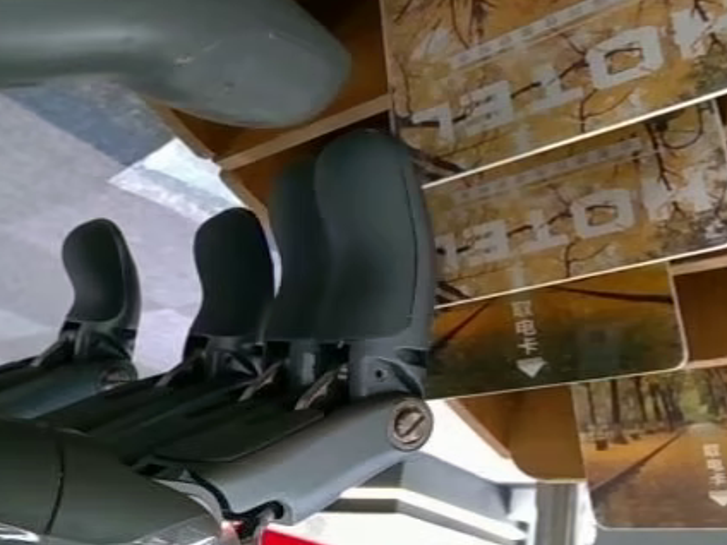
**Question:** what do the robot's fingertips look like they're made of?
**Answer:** they look like dark rubber or plastic.

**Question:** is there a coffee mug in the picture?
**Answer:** no, there isn't one.

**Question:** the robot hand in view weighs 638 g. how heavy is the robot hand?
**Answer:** 638 g

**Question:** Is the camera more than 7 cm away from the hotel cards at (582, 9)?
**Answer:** Yes

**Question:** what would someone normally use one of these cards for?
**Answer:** they're normally used to get into a hotel room or switch on its power.

